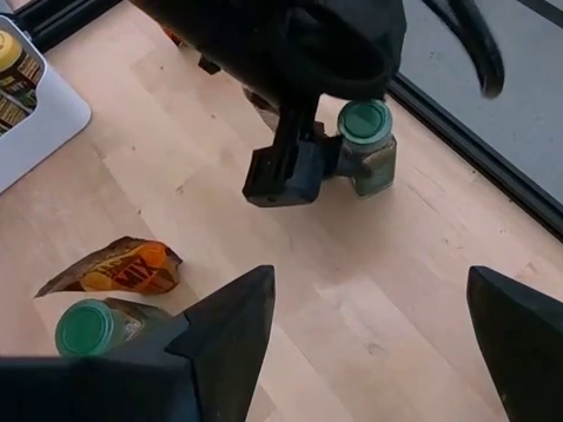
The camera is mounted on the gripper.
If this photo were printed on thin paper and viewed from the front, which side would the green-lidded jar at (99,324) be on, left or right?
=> Left
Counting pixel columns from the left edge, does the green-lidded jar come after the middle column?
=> No
